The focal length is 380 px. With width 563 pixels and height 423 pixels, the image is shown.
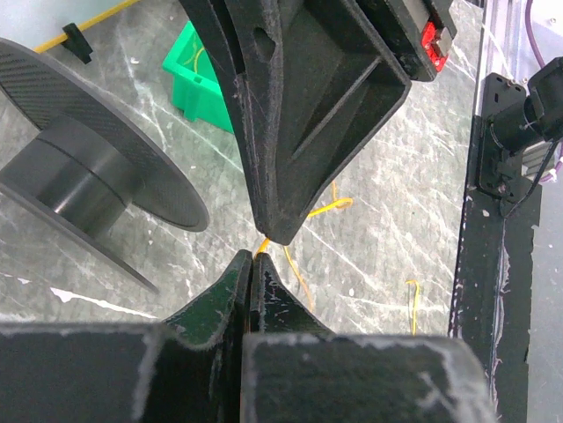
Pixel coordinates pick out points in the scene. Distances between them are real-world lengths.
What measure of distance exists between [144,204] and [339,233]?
8.89 inches

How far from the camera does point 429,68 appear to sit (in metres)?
0.14

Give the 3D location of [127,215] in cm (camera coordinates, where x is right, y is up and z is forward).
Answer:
(-15.7, -0.4, 38.2)

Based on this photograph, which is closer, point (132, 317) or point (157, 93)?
point (132, 317)

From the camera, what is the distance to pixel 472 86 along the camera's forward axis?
57.7 centimetres

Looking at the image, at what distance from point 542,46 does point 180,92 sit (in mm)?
620

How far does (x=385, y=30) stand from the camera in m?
0.12

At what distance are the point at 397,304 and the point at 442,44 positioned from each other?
368 millimetres

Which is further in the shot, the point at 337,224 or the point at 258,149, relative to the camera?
the point at 337,224

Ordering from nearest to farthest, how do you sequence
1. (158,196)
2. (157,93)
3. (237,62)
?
(237,62) < (158,196) < (157,93)

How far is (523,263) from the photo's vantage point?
0.52 meters

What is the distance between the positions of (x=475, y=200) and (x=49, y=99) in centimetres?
50.4

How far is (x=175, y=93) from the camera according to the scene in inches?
15.69

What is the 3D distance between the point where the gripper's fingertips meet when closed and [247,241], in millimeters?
267

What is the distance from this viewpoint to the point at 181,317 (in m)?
0.08

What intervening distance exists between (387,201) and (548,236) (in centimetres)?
25.8

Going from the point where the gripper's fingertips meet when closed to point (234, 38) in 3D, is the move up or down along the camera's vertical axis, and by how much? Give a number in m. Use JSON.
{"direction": "up", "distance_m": 0.073}

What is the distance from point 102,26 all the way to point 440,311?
1.702 feet

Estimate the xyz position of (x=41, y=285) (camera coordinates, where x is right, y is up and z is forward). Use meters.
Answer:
(-0.223, -0.069, 0.344)

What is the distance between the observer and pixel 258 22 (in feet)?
0.34

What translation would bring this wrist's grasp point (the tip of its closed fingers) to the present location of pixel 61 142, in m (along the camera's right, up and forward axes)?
(-0.135, 0.064, 0.096)

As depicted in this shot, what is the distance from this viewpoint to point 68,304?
1.138 ft

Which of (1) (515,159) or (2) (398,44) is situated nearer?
(2) (398,44)

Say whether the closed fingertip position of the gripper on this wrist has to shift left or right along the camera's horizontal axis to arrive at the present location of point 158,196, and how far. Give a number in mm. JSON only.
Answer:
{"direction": "left", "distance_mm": 87}

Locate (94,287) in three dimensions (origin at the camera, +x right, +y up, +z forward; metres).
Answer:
(-0.179, -0.073, 0.357)

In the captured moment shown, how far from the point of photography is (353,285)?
43.9 centimetres

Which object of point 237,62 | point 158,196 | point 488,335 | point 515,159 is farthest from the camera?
point 515,159
